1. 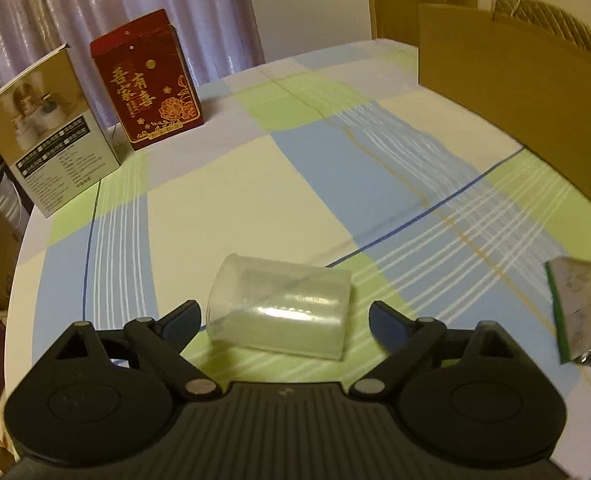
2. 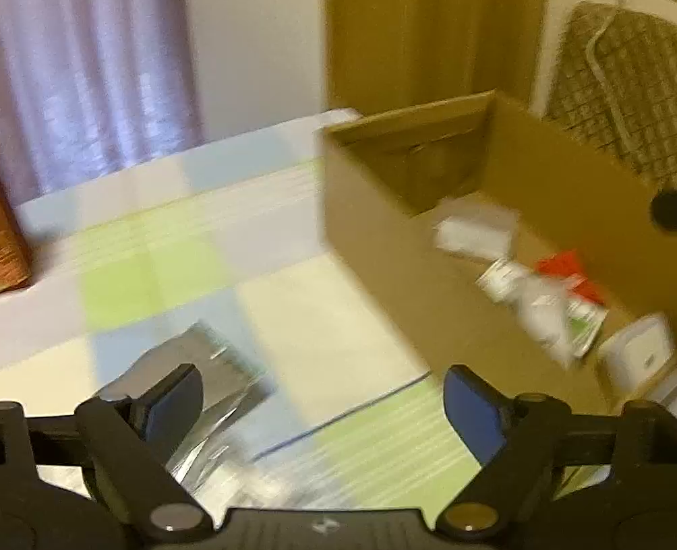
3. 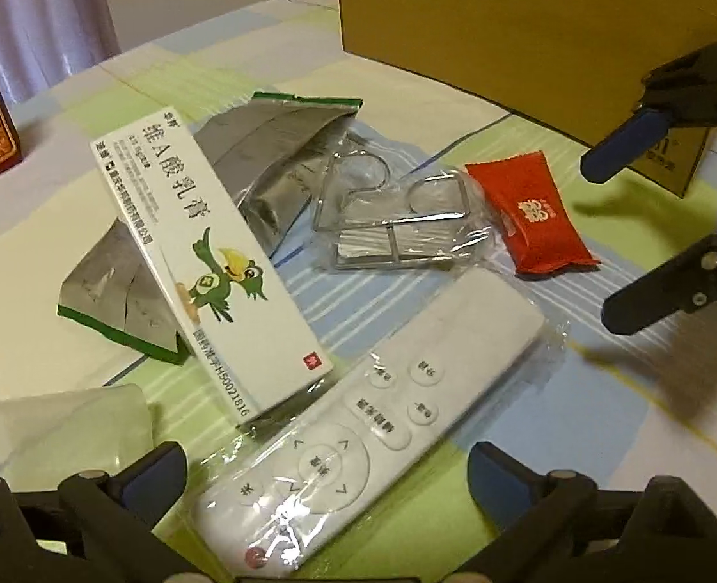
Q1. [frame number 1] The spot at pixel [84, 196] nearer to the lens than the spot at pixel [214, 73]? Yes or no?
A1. Yes

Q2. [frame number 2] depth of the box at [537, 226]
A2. Approximately 50.1 cm

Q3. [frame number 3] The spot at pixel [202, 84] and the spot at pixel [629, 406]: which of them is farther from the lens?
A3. The spot at pixel [202, 84]

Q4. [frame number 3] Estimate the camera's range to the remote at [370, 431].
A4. Approximately 14.8 cm

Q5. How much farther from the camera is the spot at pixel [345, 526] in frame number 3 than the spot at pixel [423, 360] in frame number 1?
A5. 6.1 cm

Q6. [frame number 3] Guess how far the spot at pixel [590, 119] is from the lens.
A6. Approximately 29.3 cm

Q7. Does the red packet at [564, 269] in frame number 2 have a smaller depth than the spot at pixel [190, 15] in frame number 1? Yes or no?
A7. Yes

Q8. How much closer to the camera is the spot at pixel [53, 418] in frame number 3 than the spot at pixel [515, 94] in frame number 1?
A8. 5.1 cm

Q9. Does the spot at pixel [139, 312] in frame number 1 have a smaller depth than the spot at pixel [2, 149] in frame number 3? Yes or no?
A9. Yes

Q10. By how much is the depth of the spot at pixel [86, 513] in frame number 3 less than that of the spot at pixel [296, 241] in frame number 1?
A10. 13.5 cm

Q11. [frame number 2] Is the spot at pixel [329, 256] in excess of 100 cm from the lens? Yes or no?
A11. No

